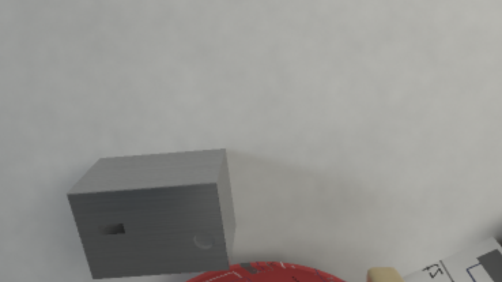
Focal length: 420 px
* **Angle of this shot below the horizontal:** 69 deg
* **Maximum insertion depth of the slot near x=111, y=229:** 12 mm
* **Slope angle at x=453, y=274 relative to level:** 90 deg
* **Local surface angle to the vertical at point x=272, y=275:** 59 deg
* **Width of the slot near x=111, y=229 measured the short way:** 8 mm
